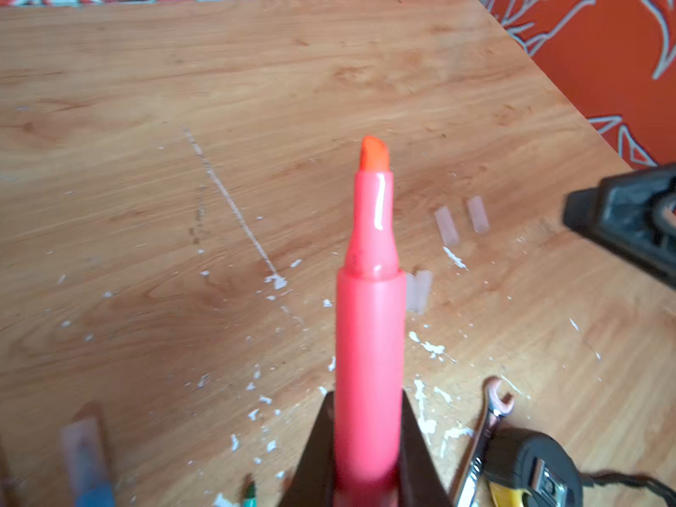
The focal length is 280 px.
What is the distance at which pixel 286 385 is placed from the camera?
0.714ft

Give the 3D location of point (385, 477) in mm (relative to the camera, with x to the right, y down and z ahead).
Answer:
(11, 47, 64)

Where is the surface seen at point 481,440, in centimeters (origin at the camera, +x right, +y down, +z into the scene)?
(11.3, 13.6, 21.9)

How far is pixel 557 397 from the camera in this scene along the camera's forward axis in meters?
0.246

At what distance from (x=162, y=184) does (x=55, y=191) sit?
2.91 inches

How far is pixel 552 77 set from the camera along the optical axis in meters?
0.513

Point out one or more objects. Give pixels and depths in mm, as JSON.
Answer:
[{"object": "wooden tabletop", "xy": [122, 131], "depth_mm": 277}, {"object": "pink felt-tip pen", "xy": [370, 334], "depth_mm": 57}]

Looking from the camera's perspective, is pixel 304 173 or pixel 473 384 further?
pixel 304 173

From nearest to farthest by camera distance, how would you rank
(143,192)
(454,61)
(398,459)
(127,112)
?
(398,459) → (143,192) → (127,112) → (454,61)

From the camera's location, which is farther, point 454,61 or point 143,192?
point 454,61

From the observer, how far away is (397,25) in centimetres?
42.9

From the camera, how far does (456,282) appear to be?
0.897ft

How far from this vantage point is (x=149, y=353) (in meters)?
0.213

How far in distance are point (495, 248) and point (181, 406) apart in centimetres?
30.9

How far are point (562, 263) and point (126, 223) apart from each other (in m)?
0.432

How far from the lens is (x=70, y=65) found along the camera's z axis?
0.970ft

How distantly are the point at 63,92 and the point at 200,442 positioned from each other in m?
0.316

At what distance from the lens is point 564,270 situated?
0.990ft
